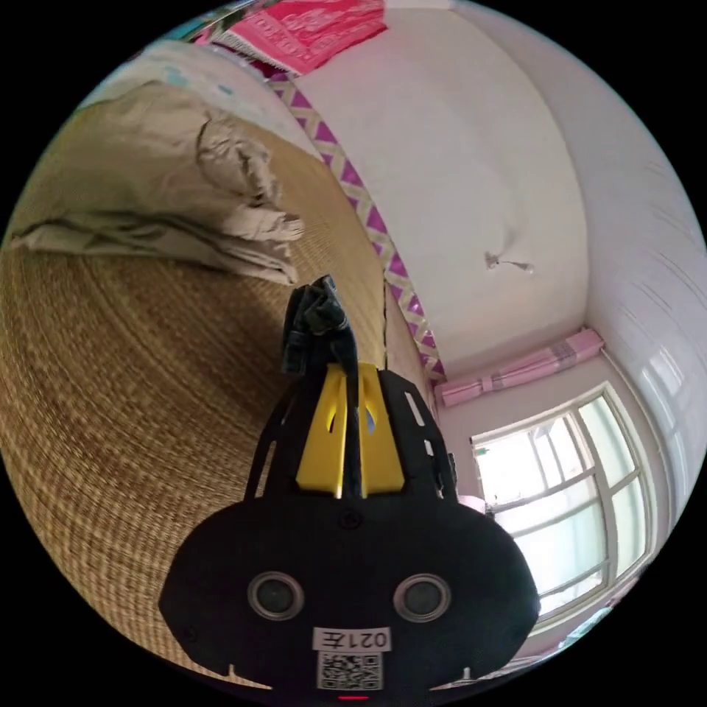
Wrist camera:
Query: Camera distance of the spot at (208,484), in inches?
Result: Its depth is about 4.9 in.
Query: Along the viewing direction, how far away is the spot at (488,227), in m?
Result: Around 1.206 m.
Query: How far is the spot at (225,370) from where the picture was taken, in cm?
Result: It's about 18.0 cm away.
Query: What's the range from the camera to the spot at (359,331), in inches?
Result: 22.8 in.
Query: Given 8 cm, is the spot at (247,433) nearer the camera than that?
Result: no
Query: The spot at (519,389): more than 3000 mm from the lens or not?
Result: no
